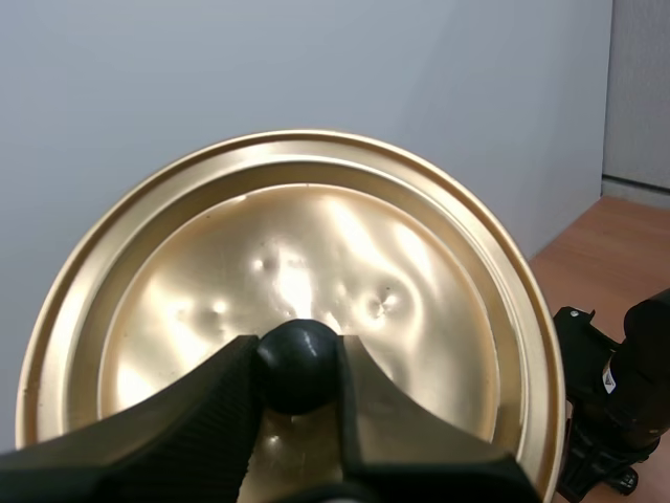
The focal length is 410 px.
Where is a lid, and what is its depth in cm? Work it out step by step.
Location: (266, 230)
Edges: (57, 277), (552, 327)
Span in the image = √((552 − 57)² + (327 − 277)²) = 498 px
Real span ≈ 16.5 cm
Depth = focal length × real span ÷ span in the image = 410 × 16.5 ÷ 498 = 13.6 cm
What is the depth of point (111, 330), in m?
0.141
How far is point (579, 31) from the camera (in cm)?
52.4
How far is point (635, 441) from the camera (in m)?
0.332
